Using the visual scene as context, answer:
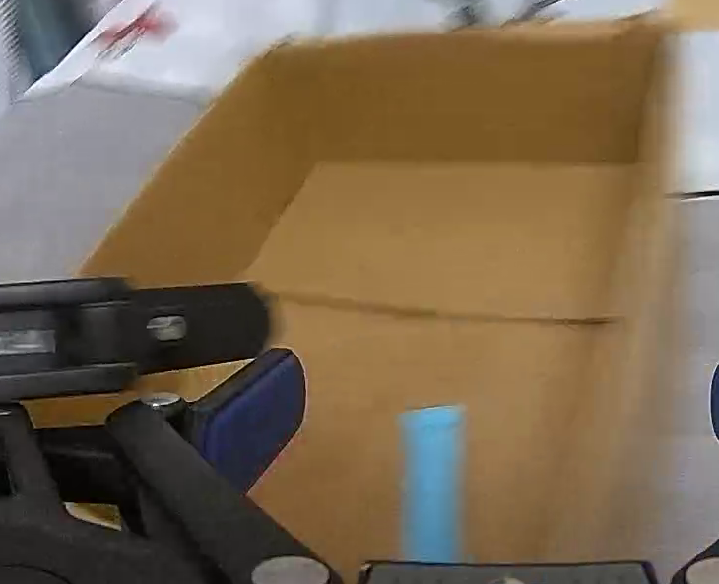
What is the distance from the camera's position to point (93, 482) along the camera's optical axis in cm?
9.3

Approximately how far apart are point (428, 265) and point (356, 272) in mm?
47

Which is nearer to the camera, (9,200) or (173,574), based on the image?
(173,574)

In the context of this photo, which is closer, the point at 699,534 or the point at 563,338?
the point at 699,534

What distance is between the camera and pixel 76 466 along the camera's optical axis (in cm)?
9.3

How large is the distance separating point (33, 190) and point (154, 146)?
0.084 m

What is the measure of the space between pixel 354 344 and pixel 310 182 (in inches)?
6.27

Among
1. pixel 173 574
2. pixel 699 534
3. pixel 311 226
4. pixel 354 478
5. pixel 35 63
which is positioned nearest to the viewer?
pixel 173 574

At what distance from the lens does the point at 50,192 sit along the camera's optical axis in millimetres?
428

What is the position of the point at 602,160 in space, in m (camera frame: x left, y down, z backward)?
(-0.153, -0.083, -0.445)

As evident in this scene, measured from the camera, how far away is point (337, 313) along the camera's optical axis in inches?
17.62

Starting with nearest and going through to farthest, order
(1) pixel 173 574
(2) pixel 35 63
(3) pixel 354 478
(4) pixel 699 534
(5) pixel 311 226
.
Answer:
(1) pixel 173 574 < (4) pixel 699 534 < (3) pixel 354 478 < (5) pixel 311 226 < (2) pixel 35 63

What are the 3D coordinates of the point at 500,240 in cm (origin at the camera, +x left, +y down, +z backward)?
(-8.5, -3.1, -43.8)

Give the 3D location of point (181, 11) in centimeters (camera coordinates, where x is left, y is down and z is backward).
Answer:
(14.6, -21.2, -53.9)

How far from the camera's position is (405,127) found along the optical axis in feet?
1.620

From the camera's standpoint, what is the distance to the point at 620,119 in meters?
0.417

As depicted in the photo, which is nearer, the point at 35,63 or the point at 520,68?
the point at 520,68

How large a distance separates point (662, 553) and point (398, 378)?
16.7 cm

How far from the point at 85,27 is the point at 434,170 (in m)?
0.623

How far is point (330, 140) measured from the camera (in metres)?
0.530

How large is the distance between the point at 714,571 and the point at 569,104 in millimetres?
405

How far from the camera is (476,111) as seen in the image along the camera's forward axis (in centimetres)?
45.9

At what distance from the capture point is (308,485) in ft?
1.238
